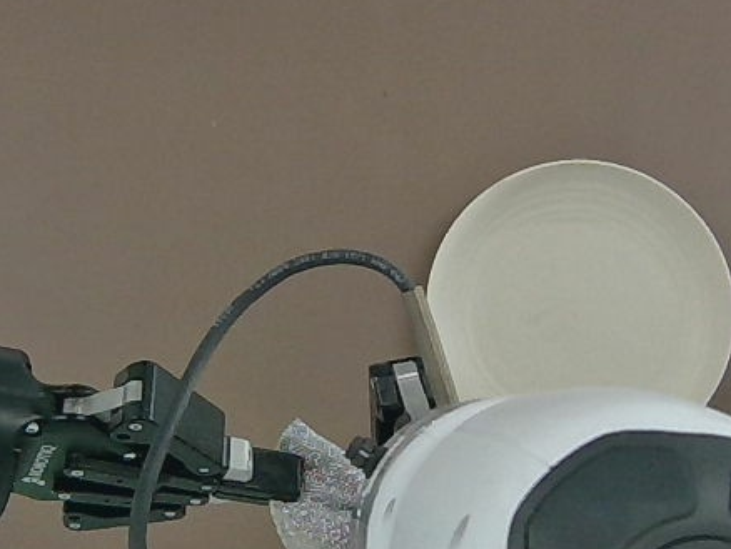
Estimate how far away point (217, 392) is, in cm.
85.3
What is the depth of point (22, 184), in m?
0.877
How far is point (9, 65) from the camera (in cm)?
88.3
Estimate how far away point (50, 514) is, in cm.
84.6
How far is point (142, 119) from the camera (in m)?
0.880
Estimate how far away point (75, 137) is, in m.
0.878
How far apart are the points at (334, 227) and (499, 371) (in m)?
0.166
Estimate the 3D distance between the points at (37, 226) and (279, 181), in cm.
18.8
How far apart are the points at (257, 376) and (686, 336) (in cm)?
32.0
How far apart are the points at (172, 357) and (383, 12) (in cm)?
31.2
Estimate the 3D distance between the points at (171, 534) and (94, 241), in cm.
23.0
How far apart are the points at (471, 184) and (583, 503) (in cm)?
68.8
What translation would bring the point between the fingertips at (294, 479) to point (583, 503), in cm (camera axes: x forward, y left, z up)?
-32.3, -7.3, 3.5
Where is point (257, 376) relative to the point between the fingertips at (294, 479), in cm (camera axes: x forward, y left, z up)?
32.7, 4.9, 3.7
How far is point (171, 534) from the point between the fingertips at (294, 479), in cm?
34.7
